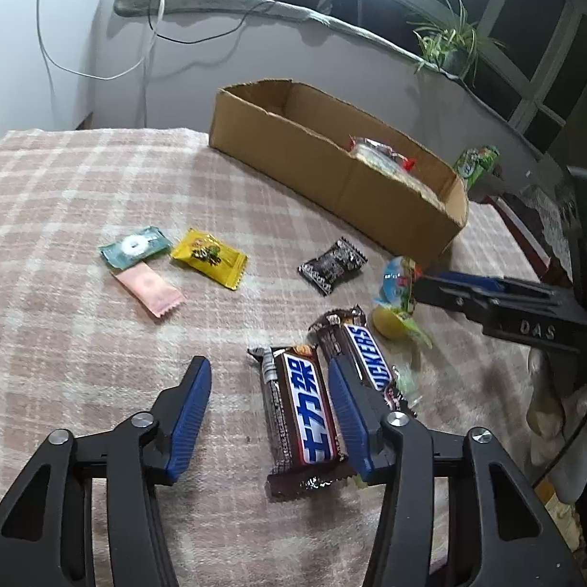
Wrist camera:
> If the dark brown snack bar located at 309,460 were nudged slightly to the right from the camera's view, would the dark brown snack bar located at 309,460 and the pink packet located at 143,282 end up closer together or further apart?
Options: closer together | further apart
further apart
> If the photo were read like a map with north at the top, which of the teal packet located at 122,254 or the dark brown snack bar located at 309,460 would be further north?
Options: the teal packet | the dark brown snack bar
the teal packet
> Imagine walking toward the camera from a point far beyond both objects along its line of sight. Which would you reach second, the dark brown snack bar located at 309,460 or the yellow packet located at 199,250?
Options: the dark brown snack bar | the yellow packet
the dark brown snack bar
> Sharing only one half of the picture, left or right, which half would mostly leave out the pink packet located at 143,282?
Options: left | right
right
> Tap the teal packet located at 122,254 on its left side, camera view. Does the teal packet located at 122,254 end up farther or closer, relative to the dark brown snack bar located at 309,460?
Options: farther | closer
closer
